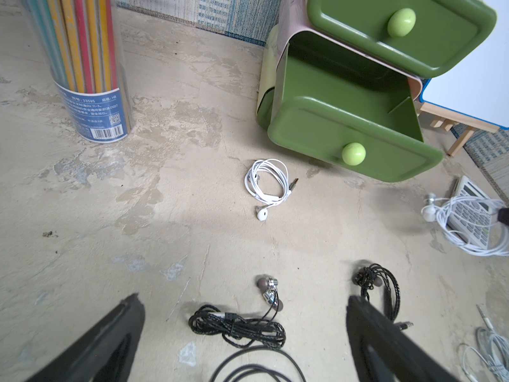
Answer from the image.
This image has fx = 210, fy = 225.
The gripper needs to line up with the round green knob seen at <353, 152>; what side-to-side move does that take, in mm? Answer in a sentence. Compared with the fingertips, the round green knob seen at <353, 152> sits off to the side by 114 millimeters right.
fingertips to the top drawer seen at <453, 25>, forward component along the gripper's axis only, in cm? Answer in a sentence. Ignoring sideways offset, the top drawer seen at <453, 25> is ahead of the fingertips along the gripper's pointing direction by 19.6 centimeters.
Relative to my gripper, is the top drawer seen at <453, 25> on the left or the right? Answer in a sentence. To line up with the top drawer seen at <453, 25>, the gripper must shift right.
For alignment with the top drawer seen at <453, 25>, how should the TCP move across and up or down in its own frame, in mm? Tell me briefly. You'd move 207 millimeters right and 125 millimeters up.
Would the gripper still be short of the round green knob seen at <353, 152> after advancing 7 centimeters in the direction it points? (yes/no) Yes
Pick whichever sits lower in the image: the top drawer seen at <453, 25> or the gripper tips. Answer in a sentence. The gripper tips are lower in the image.
